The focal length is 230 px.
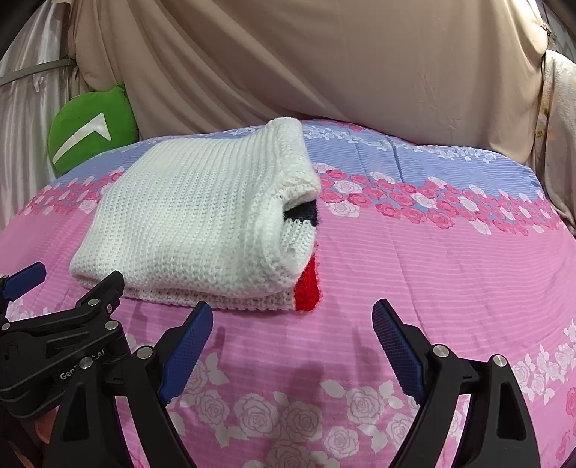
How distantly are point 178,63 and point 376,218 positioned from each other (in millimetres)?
586

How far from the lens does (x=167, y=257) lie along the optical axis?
0.430 ft

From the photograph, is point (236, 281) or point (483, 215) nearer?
point (236, 281)

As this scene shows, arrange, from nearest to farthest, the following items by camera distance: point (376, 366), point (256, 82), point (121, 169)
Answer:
1. point (376, 366)
2. point (121, 169)
3. point (256, 82)

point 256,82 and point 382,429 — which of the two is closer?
point 382,429

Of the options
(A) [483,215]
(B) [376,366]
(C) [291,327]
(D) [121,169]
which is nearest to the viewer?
(B) [376,366]

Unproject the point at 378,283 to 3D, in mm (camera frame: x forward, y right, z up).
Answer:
(170, 71, -38)

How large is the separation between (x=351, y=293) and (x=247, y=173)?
116mm

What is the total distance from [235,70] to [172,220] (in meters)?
0.478

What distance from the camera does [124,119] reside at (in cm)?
51.5

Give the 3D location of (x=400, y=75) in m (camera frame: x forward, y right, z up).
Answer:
(0.372, 0.238, 0.343)

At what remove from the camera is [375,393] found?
105mm

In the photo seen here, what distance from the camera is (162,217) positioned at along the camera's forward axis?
153mm

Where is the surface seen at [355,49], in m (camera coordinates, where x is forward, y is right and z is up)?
(0.357, 0.136, 0.383)

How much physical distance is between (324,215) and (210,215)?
129mm

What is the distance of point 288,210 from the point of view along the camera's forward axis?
0.140 metres

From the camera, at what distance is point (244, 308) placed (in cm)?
14.8

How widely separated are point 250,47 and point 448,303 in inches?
21.97

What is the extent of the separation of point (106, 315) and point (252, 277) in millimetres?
81

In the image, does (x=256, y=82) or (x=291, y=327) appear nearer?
(x=291, y=327)

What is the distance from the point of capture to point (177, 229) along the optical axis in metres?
0.144

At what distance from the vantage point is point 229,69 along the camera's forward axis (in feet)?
1.452

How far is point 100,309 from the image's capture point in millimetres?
87
